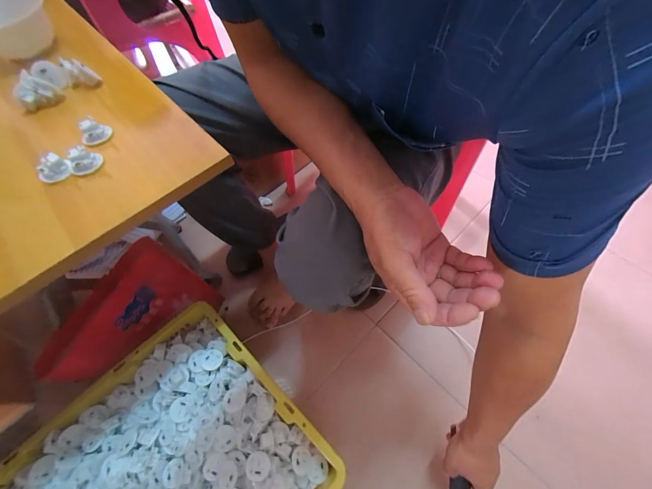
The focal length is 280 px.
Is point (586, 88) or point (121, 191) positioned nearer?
point (586, 88)

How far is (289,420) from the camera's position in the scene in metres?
0.403

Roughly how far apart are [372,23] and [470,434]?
49.3 centimetres

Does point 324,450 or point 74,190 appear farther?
point 324,450

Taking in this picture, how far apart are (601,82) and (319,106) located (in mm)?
231

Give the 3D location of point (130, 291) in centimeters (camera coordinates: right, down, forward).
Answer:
(-33.4, 8.0, 48.5)

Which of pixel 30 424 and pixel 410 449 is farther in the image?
pixel 30 424

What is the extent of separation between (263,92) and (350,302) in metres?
0.254

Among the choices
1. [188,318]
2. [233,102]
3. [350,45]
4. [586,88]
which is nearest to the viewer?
[586,88]

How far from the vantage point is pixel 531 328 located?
27.2 cm

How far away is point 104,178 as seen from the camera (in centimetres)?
31.2

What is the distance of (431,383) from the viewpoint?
63.8 centimetres

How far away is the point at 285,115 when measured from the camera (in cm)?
31.2

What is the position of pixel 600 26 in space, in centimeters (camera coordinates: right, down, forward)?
(12.1, -9.6, 12.5)

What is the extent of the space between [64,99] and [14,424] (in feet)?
2.544

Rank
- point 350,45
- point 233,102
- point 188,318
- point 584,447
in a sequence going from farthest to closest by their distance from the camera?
point 584,447 > point 188,318 > point 233,102 > point 350,45

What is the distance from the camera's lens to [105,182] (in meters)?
0.307

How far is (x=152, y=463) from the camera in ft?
1.273

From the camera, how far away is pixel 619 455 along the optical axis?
54.0 cm

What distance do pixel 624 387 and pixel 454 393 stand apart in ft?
1.110

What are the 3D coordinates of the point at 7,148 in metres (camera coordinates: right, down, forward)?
(-0.556, -0.168, 0.496)

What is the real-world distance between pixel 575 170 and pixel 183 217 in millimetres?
909

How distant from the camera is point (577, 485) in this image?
53.0cm
